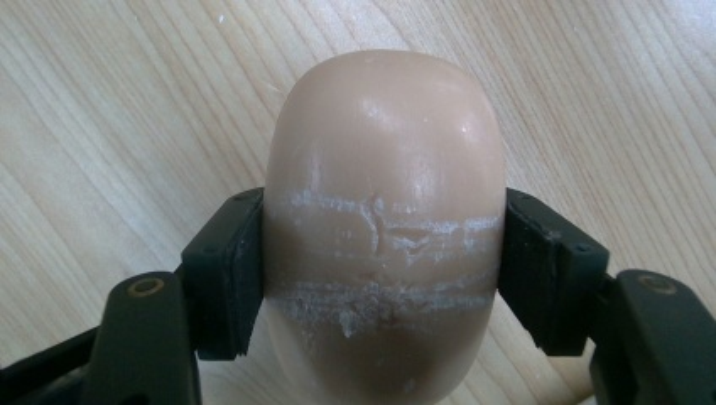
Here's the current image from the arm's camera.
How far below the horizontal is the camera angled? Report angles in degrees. 82 degrees
